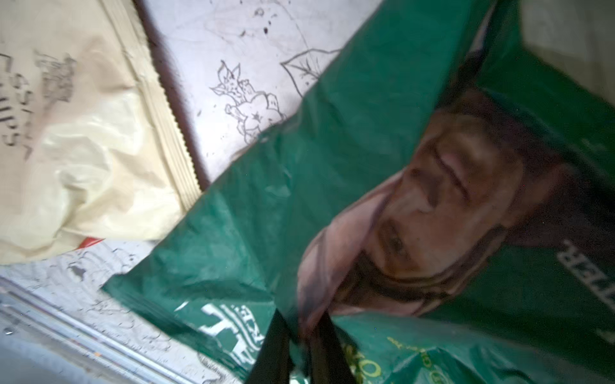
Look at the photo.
**From the camera, how far is the surface at (88, 41)?**
0.102 m

**Report the depth value at the surface at (241, 53).**
0.099 m

**Report the point-to-point distance between the surface at (126, 357) and the surface at (241, 53).**
0.316 m

**How far is the surface at (72, 254) from where the picture was taken?**
0.181 m

**I want to know how far the surface at (222, 30) is from the camera.**
0.097 m

**Which of these two is further from the camera: the surface at (126, 357), the surface at (123, 96)?**
The surface at (126, 357)

